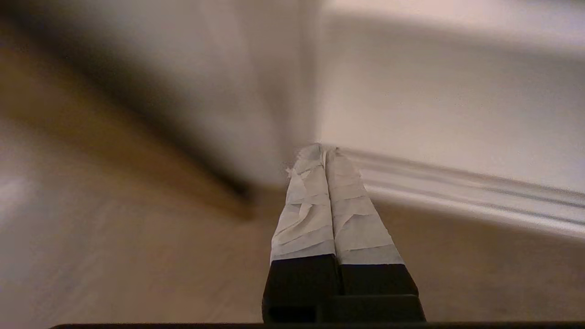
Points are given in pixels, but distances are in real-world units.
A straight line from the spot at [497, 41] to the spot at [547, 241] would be 554 mm long.
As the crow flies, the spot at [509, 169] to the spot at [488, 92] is 210 mm.
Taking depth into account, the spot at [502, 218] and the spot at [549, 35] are 516 mm apart.
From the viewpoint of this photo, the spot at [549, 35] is 808 mm away.
